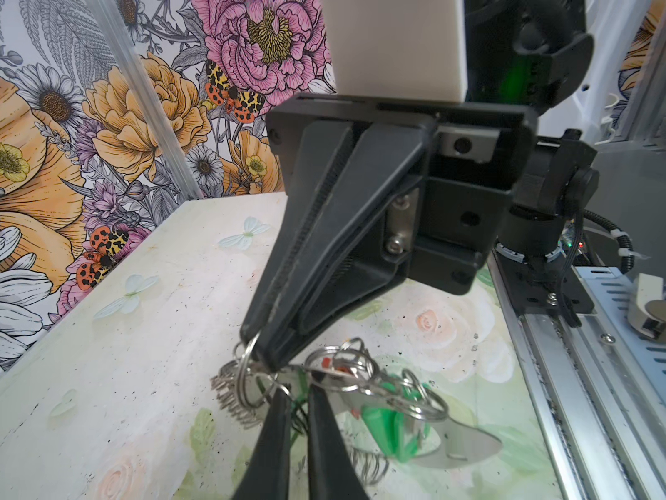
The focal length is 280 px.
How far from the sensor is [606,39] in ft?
0.92

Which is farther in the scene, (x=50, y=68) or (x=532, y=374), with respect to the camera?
(x=50, y=68)

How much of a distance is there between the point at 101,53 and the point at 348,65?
2.607ft

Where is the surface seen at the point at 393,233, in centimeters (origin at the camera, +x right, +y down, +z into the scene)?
(2.3, -0.6, 11.4)

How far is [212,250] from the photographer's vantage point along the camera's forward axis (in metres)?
0.55

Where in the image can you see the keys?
(387, 421)

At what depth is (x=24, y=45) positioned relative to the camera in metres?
0.44

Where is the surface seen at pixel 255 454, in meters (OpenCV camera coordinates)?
(-0.019, 0.045, 0.066)

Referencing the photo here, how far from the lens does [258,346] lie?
0.242ft

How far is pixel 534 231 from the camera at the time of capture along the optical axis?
354mm

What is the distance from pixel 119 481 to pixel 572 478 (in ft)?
1.31

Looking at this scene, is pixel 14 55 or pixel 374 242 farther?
pixel 14 55

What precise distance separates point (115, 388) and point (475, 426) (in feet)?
1.38

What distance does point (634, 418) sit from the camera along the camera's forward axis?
0.26 meters

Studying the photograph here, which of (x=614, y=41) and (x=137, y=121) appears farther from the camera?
(x=137, y=121)

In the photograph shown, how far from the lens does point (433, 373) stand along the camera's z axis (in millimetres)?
306

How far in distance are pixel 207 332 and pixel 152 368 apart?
8.1 cm

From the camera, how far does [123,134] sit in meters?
0.63

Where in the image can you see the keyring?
[468, 446]
